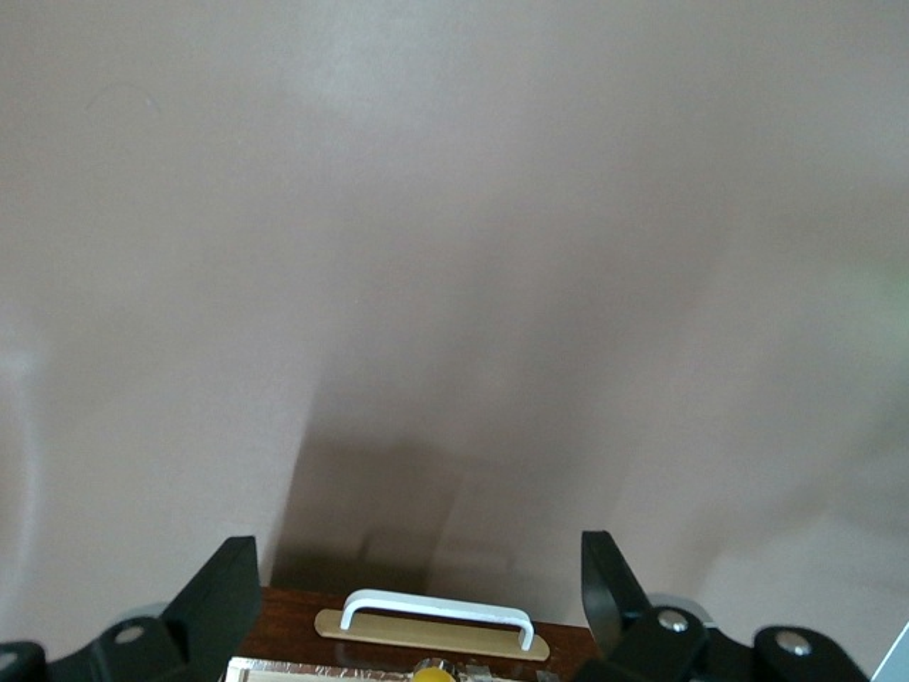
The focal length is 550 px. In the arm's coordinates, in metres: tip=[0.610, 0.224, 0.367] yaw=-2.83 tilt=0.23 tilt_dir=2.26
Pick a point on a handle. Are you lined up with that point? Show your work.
Handle: at (384, 600)
Spot straight below the gripper: (407, 280)
Gap right in the picture ≈ -0.031 m
Gap up in the picture ≈ -0.236 m
Picture right, in the arm's axes = (cos(yaw), sin(yaw)) = (cos(-2.83), sin(-2.83)) = (-0.952, -0.307)
Picture up, in the arm's axes = (-sin(yaw), cos(yaw)) = (0.307, -0.952)
Move = gap right × picture right + gap up × picture up = -0.031 × (-0.952, -0.307) + (-0.236) × (0.307, -0.952) = (-0.043, 0.234) m
New position = tip + move = (0.610, 0.224) + (-0.043, 0.234) = (0.567, 0.458) m
Distance to move = √((-0.043)² + 0.234²) = 0.238 m
Lined up (within 0.02 m)? 0.238 ≥ 0.02, so no
